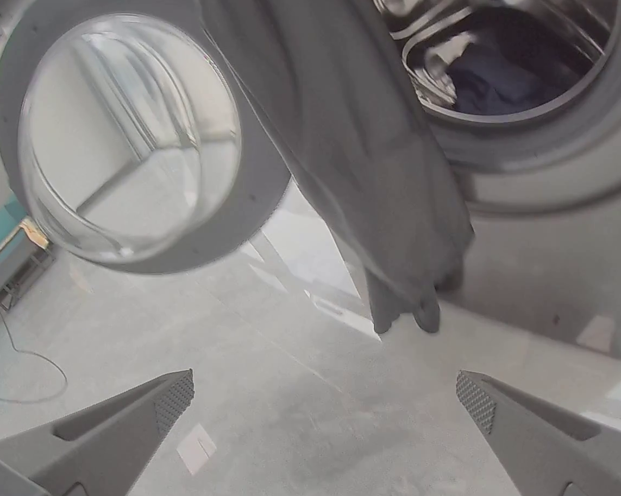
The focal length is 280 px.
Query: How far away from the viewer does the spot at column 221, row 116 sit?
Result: 30.9 centimetres.
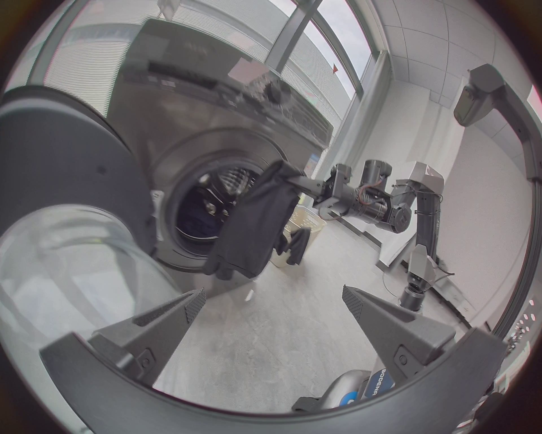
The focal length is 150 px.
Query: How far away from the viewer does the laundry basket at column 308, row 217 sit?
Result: 112.6 centimetres.
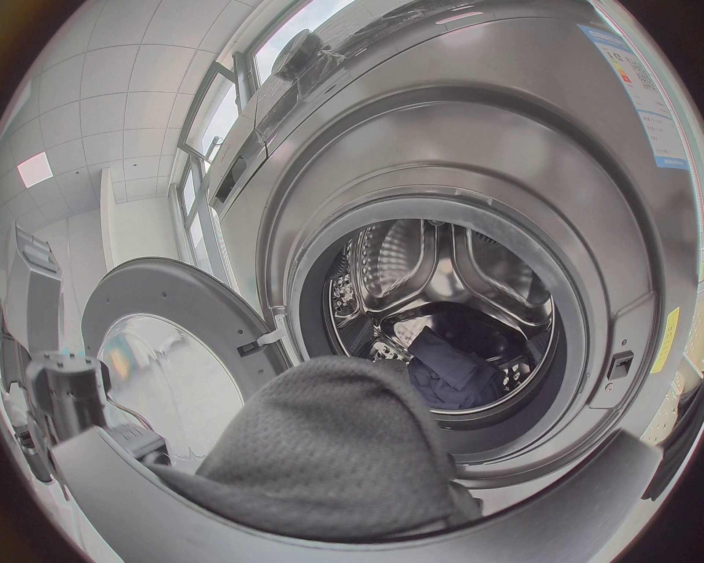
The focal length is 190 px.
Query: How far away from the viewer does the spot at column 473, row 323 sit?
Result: 38.3 centimetres.
